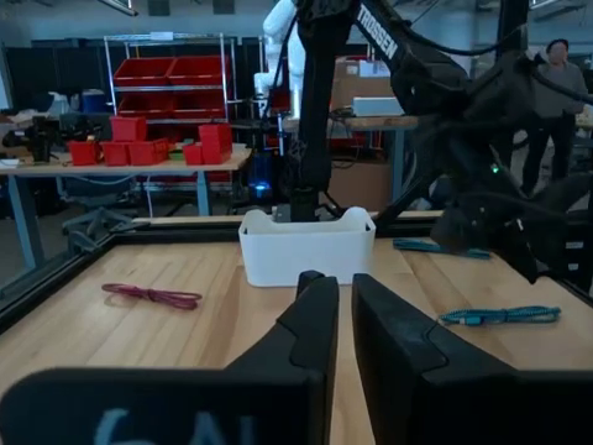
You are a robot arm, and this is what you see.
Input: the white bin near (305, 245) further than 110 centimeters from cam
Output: No
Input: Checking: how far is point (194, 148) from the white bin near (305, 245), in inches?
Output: I'd say 72.8 inches.
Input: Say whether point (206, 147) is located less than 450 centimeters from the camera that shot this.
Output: Yes
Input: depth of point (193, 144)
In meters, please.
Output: Around 2.255 meters.
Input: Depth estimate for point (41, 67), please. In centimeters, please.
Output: 431.1 centimeters.
